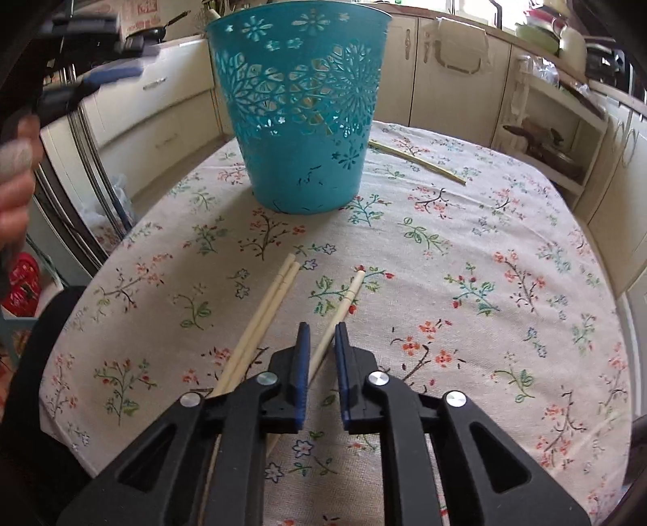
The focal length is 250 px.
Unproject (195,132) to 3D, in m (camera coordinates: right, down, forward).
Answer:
(-0.734, -0.788, 1.119)

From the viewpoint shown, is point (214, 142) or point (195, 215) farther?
point (214, 142)

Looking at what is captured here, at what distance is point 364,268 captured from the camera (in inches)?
6.24

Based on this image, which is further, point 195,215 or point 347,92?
point 195,215

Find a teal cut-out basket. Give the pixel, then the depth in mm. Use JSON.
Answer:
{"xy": [299, 110], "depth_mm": 124}

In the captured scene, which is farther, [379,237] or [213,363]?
[379,237]

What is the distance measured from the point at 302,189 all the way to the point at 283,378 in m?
0.135

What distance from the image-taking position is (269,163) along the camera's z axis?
160 millimetres

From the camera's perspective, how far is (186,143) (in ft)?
3.619

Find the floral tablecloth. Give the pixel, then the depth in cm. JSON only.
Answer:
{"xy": [485, 251], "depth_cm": 16.5}

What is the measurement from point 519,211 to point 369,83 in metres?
0.205

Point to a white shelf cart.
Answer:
(555, 121)

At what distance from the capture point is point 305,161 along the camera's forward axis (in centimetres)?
15.6

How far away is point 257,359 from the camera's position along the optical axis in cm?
12.0

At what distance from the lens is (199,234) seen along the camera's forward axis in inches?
7.24

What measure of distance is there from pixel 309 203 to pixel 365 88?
0.096 meters

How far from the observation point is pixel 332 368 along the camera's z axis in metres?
0.117

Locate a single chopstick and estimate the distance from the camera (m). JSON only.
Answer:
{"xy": [343, 304], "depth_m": 0.142}

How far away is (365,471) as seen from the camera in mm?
82

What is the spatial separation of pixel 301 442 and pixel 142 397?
9.3cm

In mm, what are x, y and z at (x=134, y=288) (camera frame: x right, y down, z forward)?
(-142, 13, 147)
